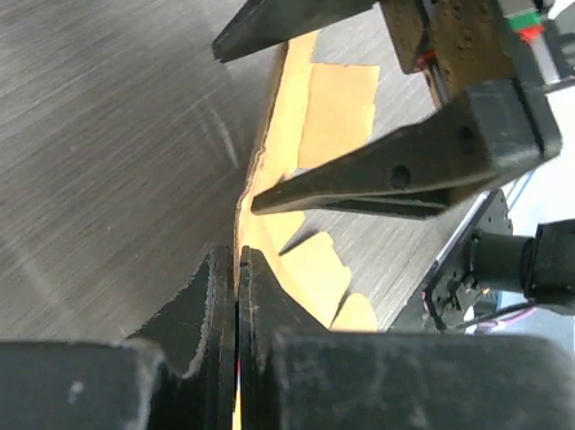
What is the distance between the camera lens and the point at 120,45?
0.287 meters

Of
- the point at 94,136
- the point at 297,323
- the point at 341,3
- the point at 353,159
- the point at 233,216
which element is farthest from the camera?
the point at 233,216

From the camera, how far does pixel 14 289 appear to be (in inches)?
9.97

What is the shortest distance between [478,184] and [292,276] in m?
0.252

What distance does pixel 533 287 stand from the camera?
1.724 feet

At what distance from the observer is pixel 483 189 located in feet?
0.517

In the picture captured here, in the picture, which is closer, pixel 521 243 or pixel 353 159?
pixel 353 159

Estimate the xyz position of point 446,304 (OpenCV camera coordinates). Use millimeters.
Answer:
(168, 94, 559)

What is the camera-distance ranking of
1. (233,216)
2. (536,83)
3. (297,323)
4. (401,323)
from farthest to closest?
(401,323), (233,216), (536,83), (297,323)

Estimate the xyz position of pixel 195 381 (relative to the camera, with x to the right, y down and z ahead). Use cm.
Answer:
(-0.8, 1.5, 4.5)

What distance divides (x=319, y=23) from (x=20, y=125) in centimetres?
16.0

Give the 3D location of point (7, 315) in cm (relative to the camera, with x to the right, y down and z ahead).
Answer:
(-14.4, 5.2, 25.1)

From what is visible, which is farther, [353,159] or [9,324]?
[9,324]

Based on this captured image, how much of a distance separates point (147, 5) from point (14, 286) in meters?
0.180

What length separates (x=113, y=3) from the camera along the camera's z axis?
282 mm

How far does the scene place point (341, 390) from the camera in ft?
0.109

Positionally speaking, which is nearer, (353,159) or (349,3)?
(353,159)

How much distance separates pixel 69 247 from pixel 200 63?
145 millimetres

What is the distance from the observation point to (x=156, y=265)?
31.3cm

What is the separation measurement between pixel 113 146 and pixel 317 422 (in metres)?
0.281

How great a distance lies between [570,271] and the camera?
49.3 centimetres

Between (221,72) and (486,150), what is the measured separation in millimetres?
247

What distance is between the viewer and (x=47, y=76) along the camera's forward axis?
25.8cm
